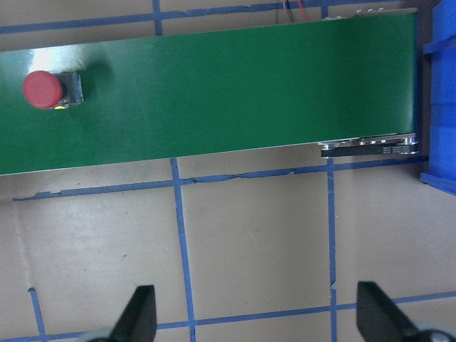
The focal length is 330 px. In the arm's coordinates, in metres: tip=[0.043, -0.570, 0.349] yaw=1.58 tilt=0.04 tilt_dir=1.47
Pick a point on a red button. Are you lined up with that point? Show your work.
Red button: pixel (41, 88)
Going straight down, the gripper lands at: (228, 182)
Offset right in the image ≈ -0.207 m
Offset up in the image ≈ 0.128 m
Image right, in the arm's axes = (cos(yaw), sin(yaw)) = (cos(1.58), sin(1.58)) = (-0.009, 1.000)
Image up, in the arm's axes = (-sin(yaw), cos(yaw)) = (-1.000, -0.009)
Move = offset right × image right + offset up × image up = -0.207 × (-0.009, 1.000) + 0.128 × (-1.000, -0.009) = (-0.126, -0.208) m
Goal = tip + move = (0.043, -0.570) + (-0.126, -0.208) = (-0.083, -0.778) m
Length of the move = √((-0.126)² + (-0.208)²) = 0.243 m
Lined up (within 0.02 m)? 0.243 ≥ 0.02, so no
